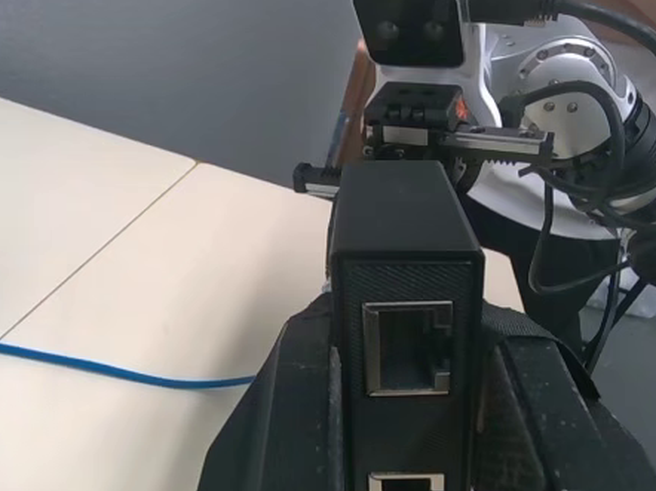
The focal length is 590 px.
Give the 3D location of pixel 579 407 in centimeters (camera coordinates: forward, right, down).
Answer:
(6.3, 2.8, 1.8)

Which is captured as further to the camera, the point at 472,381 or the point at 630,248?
the point at 630,248

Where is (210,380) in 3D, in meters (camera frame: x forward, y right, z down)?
(0.380, -0.076, 0.088)

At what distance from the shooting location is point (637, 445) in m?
0.060

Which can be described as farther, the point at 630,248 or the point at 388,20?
the point at 630,248

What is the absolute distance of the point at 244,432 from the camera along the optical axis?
0.220 ft

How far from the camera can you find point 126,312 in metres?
0.417

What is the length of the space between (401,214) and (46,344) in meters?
0.342

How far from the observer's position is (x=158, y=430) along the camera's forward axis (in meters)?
0.333

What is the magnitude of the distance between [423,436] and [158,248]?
45.0cm

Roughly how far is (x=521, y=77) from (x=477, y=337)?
0.857ft

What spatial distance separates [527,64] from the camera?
0.299m

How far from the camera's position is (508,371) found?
69 mm

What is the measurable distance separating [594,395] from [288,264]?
47.6cm

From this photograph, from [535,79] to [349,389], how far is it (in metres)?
0.267

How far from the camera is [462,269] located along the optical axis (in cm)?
7.6

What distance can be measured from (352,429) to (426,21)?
0.564ft

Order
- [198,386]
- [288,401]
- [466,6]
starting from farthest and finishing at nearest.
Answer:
[198,386] > [466,6] > [288,401]

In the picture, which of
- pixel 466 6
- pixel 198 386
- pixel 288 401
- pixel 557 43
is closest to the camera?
pixel 288 401

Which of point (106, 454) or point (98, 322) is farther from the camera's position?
point (98, 322)

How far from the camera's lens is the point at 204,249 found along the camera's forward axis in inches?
20.41

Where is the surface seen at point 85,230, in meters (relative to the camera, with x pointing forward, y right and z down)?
(0.493, -0.201, -0.012)

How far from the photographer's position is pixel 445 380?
0.077m
